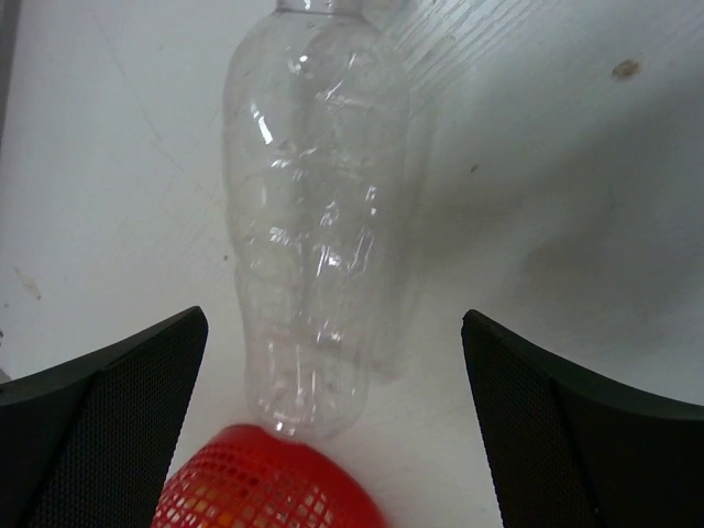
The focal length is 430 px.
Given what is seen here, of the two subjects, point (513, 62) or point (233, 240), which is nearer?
point (513, 62)

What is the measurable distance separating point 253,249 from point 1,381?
1.800 ft

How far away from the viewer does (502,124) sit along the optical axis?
0.146m

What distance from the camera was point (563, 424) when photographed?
0.079 m

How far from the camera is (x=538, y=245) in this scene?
0.162m

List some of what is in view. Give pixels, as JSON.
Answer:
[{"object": "clear bottle", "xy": [314, 221]}]

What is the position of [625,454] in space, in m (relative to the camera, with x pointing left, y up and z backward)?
(-0.039, -0.027, -0.061)

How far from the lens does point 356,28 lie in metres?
0.149

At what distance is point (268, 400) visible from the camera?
30.0cm

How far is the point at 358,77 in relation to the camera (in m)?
0.158

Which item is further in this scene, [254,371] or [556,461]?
[254,371]

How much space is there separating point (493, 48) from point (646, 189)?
6.7cm

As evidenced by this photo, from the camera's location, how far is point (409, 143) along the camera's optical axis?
163 mm

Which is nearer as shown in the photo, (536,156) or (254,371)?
(536,156)

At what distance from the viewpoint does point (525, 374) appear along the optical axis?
97 millimetres

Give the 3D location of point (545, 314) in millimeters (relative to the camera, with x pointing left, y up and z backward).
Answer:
(-79, -18, -175)

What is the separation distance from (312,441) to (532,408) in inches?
9.41

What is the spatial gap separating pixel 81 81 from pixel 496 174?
21.1 cm
